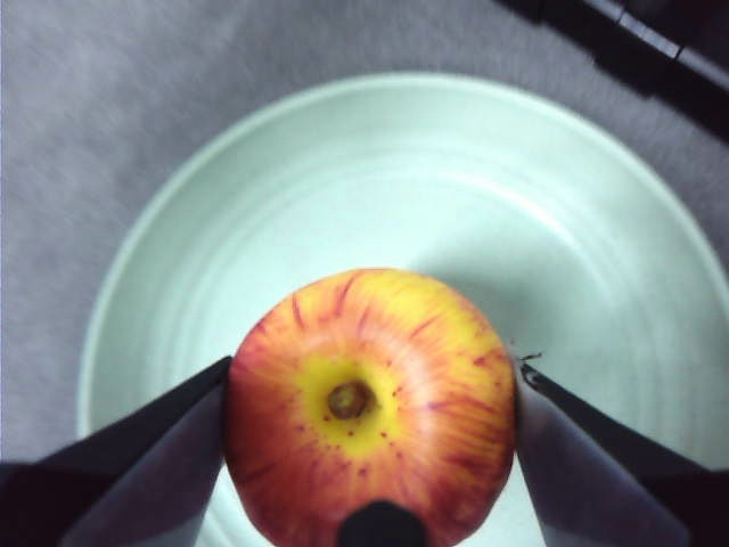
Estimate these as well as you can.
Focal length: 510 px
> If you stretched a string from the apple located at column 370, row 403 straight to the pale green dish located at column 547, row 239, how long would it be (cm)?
Approximately 9.3 cm.
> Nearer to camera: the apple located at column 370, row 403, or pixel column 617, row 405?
Looks like the apple located at column 370, row 403.
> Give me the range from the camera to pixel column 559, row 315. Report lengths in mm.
Looks like 166 mm.
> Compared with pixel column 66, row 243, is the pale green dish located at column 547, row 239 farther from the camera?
No
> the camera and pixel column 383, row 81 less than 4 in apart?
No
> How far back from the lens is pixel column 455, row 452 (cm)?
10.1 cm, roughly.
